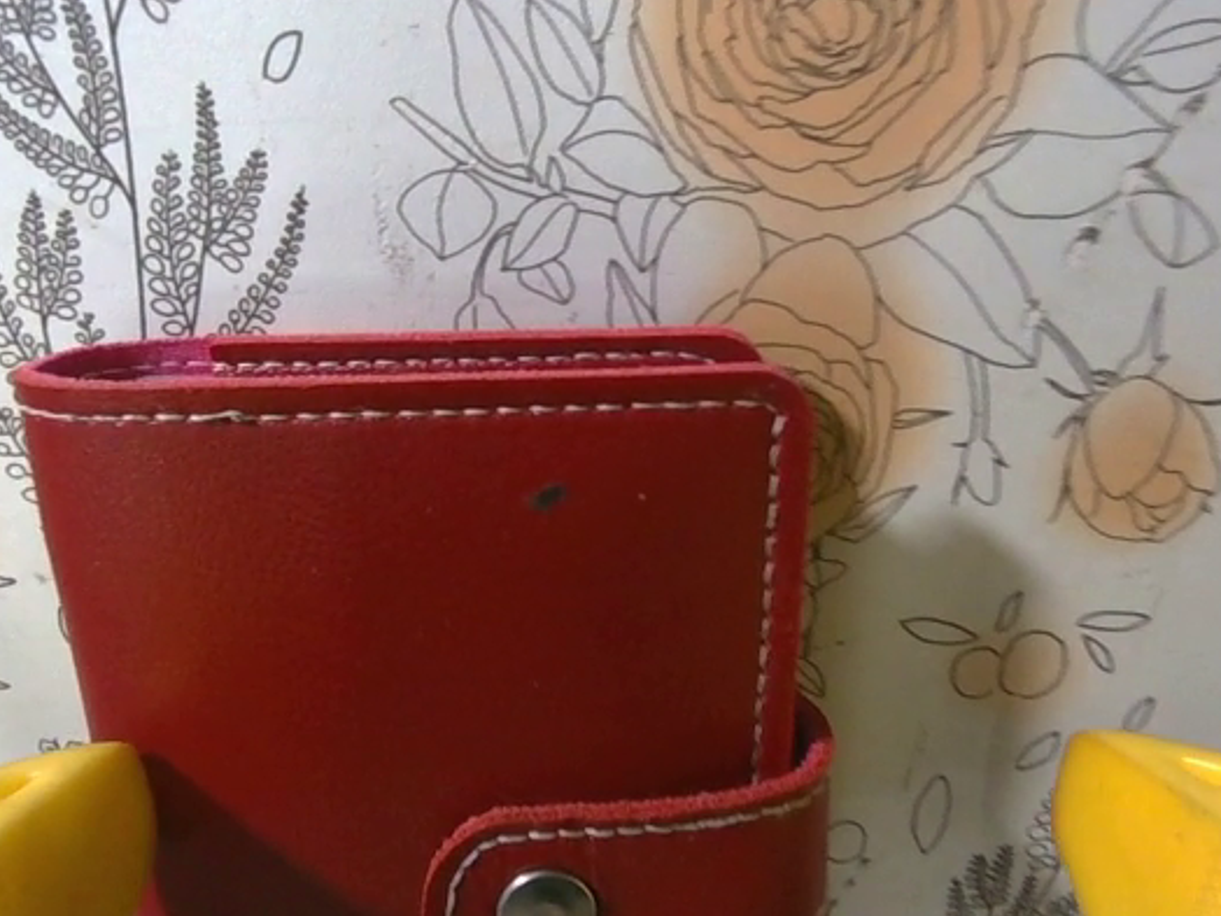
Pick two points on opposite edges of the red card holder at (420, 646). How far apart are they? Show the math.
Physical size ≈ 7.1 cm
Edges: (78, 671), (800, 659)
Size in the image = sqrt((800 - 78)^2 + (671 - 659)^2) = 722 px
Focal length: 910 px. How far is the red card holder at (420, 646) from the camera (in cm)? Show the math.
Distance from the camera = focal length * physical size / size in the image = 910 * 7.1 / 722 = 8.9 cm
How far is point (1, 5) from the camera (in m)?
0.090
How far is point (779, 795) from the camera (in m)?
0.087
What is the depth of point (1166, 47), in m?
0.086
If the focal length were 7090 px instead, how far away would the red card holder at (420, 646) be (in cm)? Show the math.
Distance from the camera = focal length * physical size / size in the image = 7090 * 7.1 / 722 = 69.7 cm
